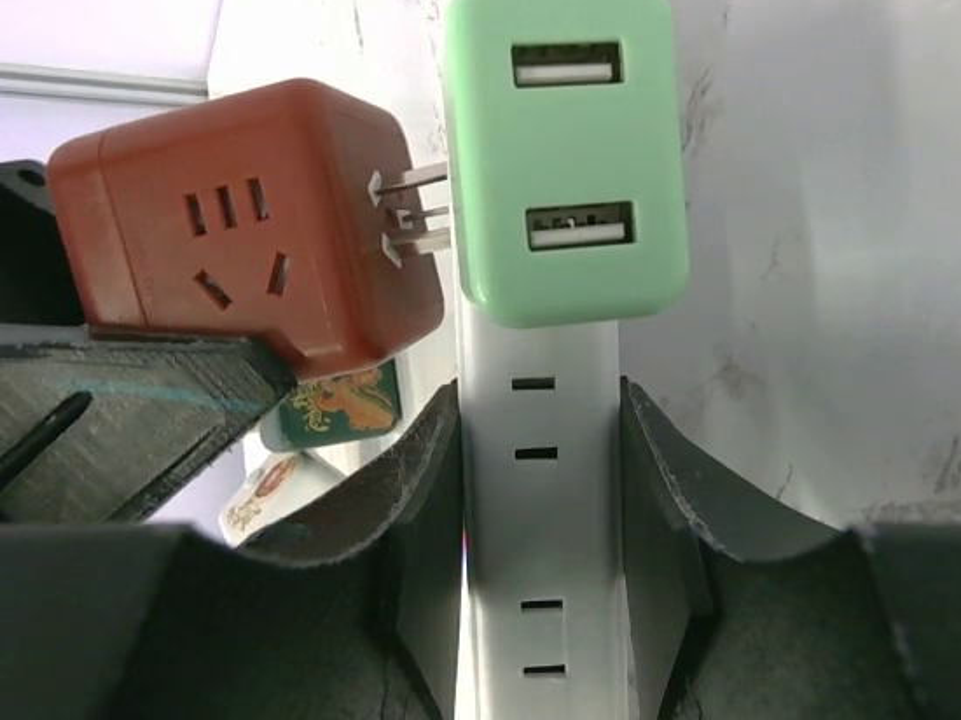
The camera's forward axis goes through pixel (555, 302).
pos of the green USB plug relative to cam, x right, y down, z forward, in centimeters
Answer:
[0.1, -3.5, 9.6]
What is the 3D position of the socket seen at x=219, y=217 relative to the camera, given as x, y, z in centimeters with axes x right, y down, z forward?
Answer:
[-6.2, -1.6, 12.4]
